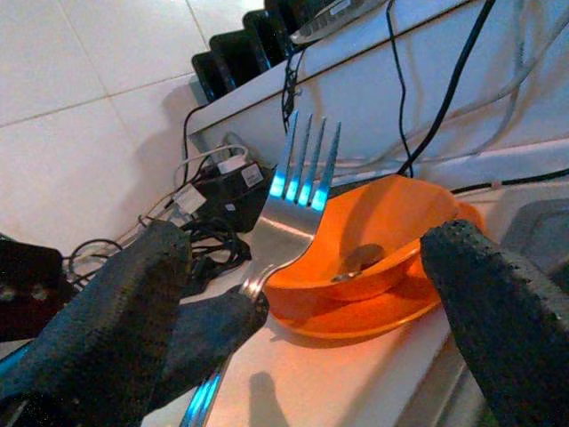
### Where along the depth axis is the point at (x=500, y=359), counting from the camera?
It's 7 cm away.

### how far away is the point at (x=412, y=74) from the camera in this shot
41 cm or so.

### Of the two, the point at (x=87, y=116) and the point at (x=424, y=144), which one is farther back?
The more distant is the point at (x=87, y=116).

### Find the real distance, not the image one, between the point at (x=525, y=171) and the point at (x=558, y=78).
Looks like 10 cm.

### Which one's nearer, the point at (x=405, y=97) or the point at (x=558, y=78)?
The point at (x=558, y=78) is closer to the camera.

### Quick check: how far is the point at (x=424, y=144) from the point at (x=412, y=74)?
Somewhere around 9 cm.

### How far is the point at (x=500, y=359) to the point at (x=87, y=116)?
roughly 80 cm

